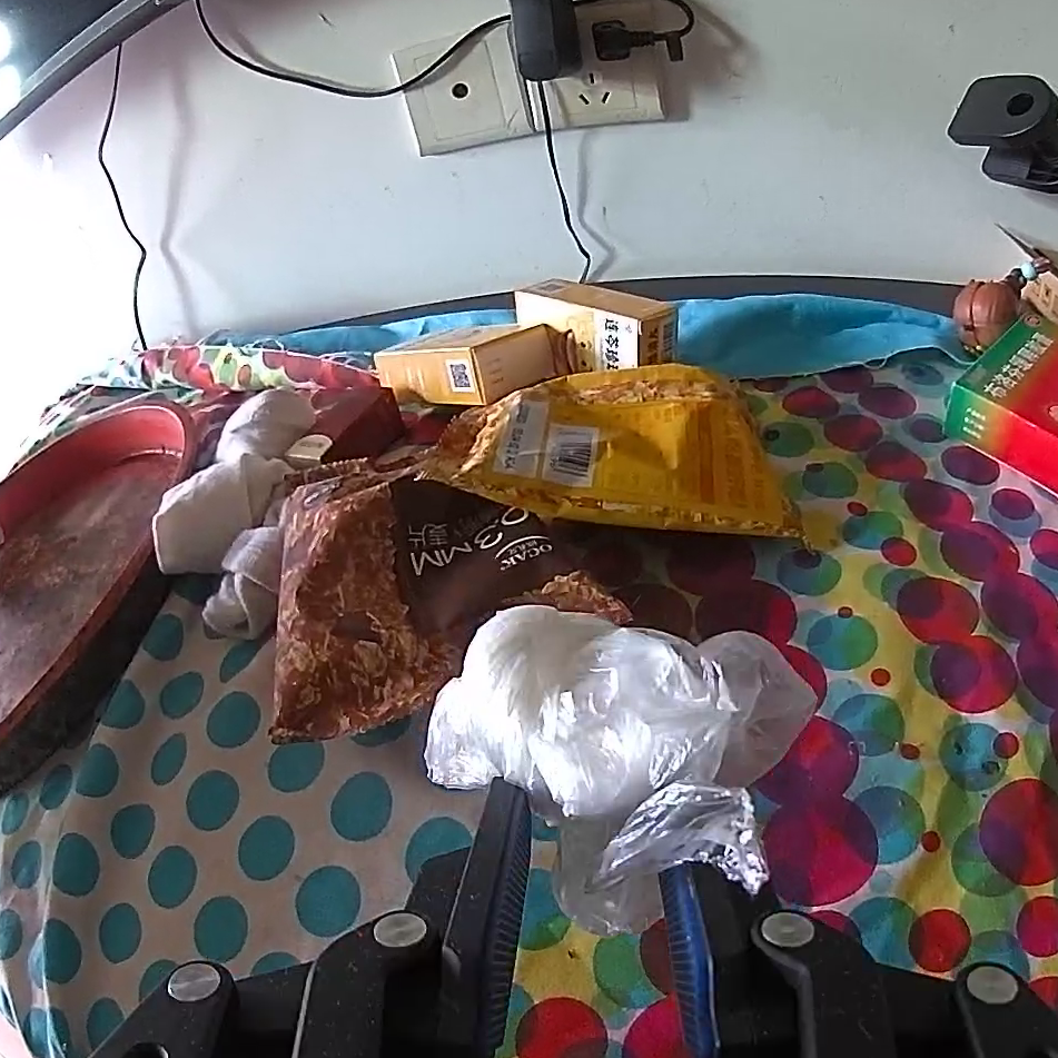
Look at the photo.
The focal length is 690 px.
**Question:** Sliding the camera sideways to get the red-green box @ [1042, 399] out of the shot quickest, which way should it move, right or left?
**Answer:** left

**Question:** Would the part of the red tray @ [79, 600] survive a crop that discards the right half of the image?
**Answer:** yes

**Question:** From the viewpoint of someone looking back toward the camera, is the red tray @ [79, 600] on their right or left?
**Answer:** right

